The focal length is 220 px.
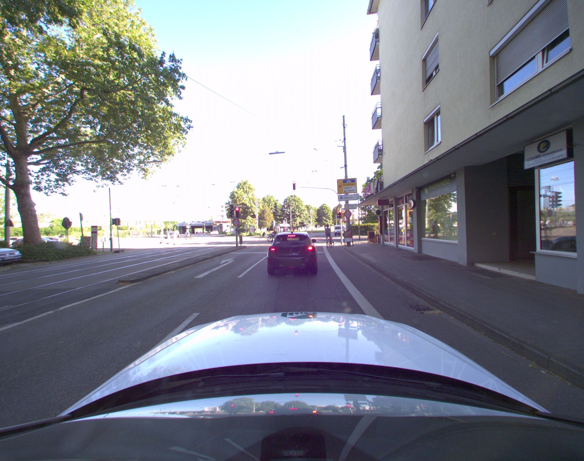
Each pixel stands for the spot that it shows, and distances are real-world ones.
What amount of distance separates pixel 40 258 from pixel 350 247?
63.1 feet

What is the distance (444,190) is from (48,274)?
15.5m

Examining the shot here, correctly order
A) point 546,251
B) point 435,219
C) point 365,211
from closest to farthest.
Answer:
point 546,251 → point 435,219 → point 365,211

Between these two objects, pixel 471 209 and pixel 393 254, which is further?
pixel 393 254

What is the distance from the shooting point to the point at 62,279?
281 inches

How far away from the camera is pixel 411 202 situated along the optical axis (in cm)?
1073

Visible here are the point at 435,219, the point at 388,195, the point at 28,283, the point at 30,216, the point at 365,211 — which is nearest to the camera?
the point at 28,283

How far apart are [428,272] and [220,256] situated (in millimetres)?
10352

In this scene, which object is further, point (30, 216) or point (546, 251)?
point (30, 216)

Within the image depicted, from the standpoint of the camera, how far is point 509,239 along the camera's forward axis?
23.2 feet

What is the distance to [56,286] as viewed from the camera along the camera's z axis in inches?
241

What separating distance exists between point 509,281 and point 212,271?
27.8 ft

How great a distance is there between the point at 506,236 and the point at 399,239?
6559 mm

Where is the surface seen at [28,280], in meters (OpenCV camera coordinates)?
(-9.01, 1.70, 7.37)

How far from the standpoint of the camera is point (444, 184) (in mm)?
8414

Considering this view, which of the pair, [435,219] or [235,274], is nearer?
[235,274]

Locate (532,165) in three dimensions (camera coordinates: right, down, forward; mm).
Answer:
(5172, -1373, 4784)

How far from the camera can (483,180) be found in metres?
6.99

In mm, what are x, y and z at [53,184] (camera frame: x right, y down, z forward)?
(-19799, -3631, 17798)

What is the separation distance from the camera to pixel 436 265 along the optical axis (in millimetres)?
7201

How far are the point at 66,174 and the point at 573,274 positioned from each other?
2694cm

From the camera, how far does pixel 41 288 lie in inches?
239

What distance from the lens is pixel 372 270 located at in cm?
791
